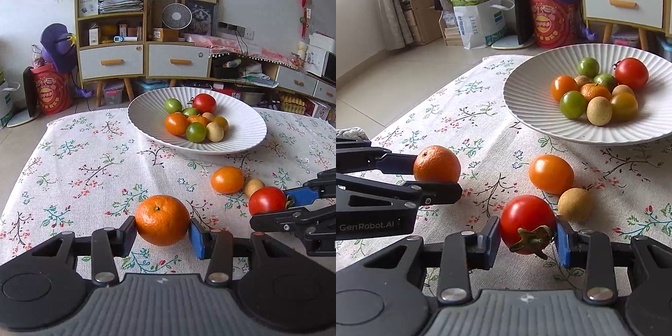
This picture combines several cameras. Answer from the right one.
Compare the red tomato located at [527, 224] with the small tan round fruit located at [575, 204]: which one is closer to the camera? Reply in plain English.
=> Comparing how far the red tomato located at [527, 224] and the small tan round fruit located at [575, 204] are from the camera, the nearer is the red tomato.
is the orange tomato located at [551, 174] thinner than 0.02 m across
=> nope
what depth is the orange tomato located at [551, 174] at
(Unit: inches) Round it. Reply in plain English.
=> The depth of the orange tomato located at [551, 174] is 7 in.
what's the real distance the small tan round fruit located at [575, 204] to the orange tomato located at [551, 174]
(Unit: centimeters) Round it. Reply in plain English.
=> Measured in 3D, the distance from the small tan round fruit located at [575, 204] to the orange tomato located at [551, 174] is 3 cm.
